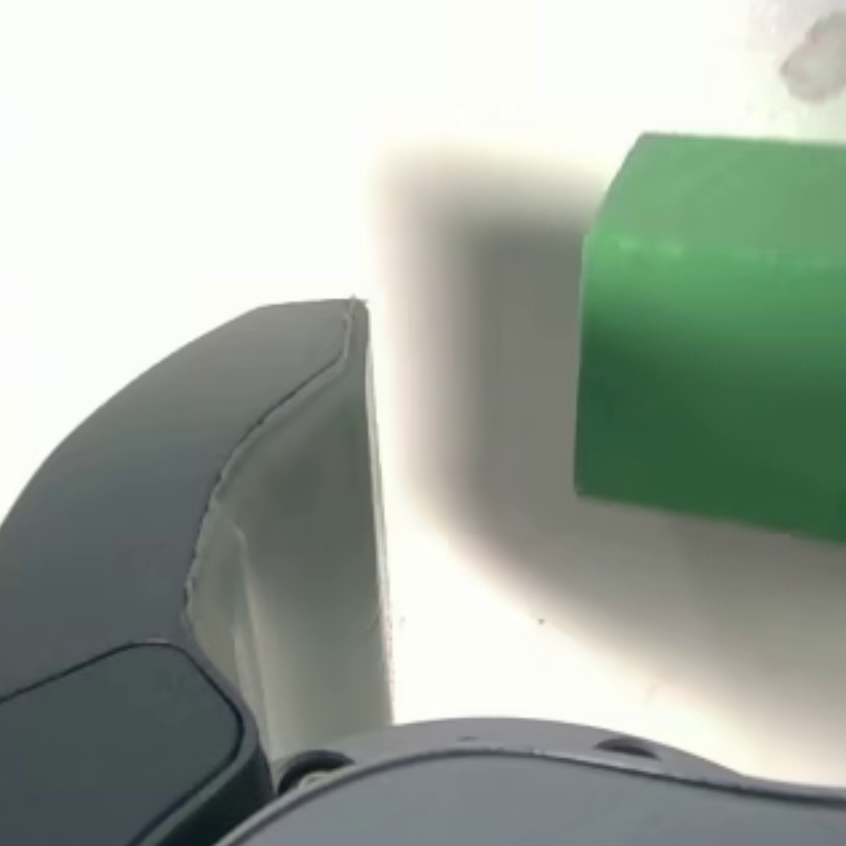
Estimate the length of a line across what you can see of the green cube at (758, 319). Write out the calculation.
Real size ~ 5.4 cm
Edges: (743, 525), (772, 139)
Size in pixels = sqrt((772 - 743)**2 + (525 - 139)**2) = 387 px
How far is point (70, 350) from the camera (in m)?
0.232
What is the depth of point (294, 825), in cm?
6.1
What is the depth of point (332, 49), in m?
0.169
